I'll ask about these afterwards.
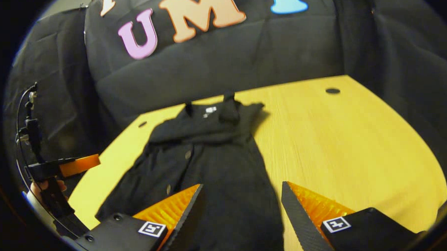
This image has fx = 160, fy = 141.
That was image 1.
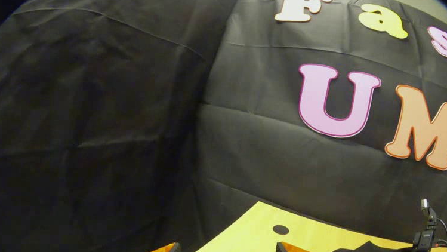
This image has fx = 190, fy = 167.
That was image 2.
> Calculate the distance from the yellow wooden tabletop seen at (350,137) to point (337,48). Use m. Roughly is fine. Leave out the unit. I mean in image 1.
0.50
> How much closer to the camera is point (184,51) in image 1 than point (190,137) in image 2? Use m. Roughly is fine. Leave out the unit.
0.15
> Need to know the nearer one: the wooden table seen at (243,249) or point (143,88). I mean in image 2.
wooden table seen at (243,249)
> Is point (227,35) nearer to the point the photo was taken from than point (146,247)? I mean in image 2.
no
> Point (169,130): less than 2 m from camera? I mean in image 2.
yes
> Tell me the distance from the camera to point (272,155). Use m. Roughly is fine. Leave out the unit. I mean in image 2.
0.71
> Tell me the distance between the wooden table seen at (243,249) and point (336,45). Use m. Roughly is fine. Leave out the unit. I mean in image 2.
0.87
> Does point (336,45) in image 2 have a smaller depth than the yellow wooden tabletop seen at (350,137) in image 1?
no
